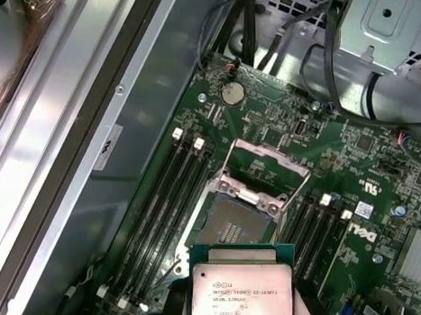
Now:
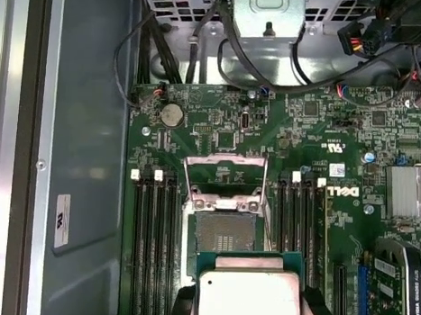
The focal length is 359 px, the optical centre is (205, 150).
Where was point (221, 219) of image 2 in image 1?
[237, 208]
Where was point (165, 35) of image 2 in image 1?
[256, 16]
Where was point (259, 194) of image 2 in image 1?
[283, 201]
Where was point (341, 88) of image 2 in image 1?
[403, 136]
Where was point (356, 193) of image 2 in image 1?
[372, 239]
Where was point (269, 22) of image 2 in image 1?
[371, 46]
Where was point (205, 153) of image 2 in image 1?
[250, 141]
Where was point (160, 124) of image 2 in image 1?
[217, 97]
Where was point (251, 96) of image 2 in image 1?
[314, 108]
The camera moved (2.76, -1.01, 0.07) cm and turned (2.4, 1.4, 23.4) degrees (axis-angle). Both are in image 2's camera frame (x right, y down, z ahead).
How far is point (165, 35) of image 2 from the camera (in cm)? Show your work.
In image 1: (256, 16)
Lens distortion: small
With the camera's turn undone = (256, 16) rotated by (-2.4, -1.4, -23.4) degrees = (193, 25)
Parallax in x = 193 - 165 = 28 px
Pixels from centre = 193 - 205 = -12 px
Depth = (focal length · move right - pixels from centre · move ahead) / parallax = (359 · 2.76 - (-12) · 0.07) / 28 = (990.84 - (-0.84)) / 28 = 991.68 / 28 = 35.4 cm
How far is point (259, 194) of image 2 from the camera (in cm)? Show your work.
In image 1: (283, 201)
Lens distortion: small
With the camera's turn undone = (283, 201) rotated by (-2.4, -1.4, -23.4) degrees = (291, 182)
Parallax in x = 291 - 259 = 32 px
Pixels from centre = 291 - 205 = 86 px
Depth = (focal length · move right - pixels from centre · move ahead) / parallax = (359 · 2.76 - 86 · 0.07) / 32 = (990.84 - 6.02) / 32 = 984.82 / 32 = 30.8 cm
